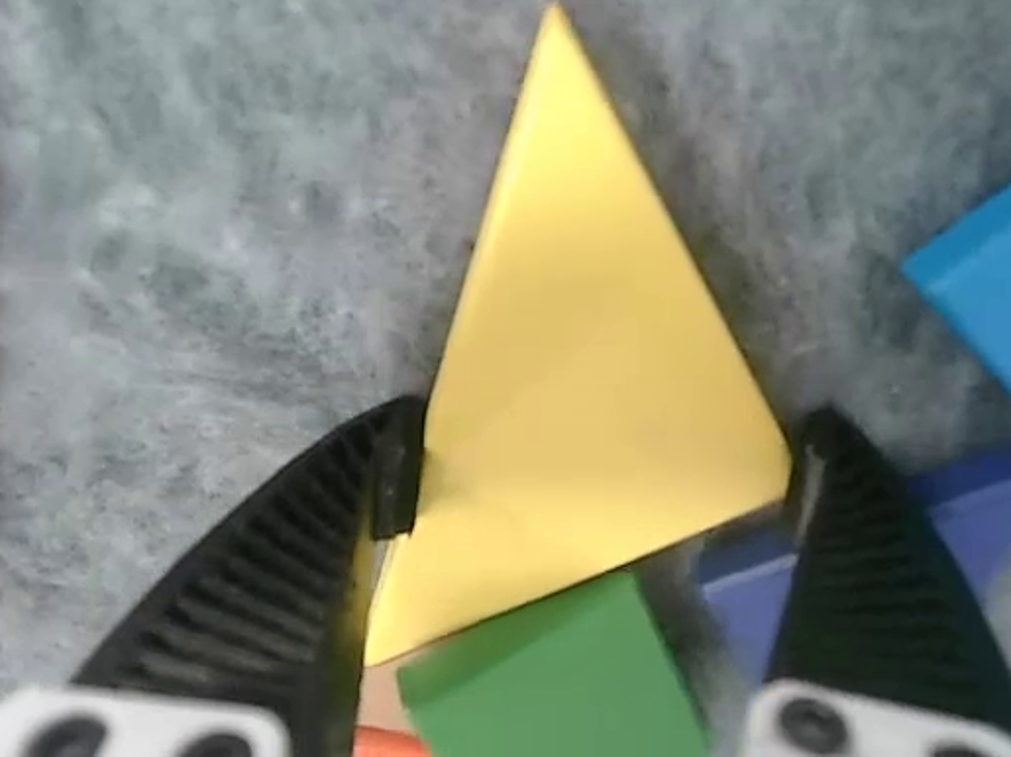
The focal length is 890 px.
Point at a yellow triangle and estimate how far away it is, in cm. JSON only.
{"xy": [603, 428], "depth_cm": 10.8}
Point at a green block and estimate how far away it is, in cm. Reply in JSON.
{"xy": [570, 677], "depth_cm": 12.3}
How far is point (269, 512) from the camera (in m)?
0.096
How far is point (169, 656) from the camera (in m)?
0.081
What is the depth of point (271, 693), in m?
0.078
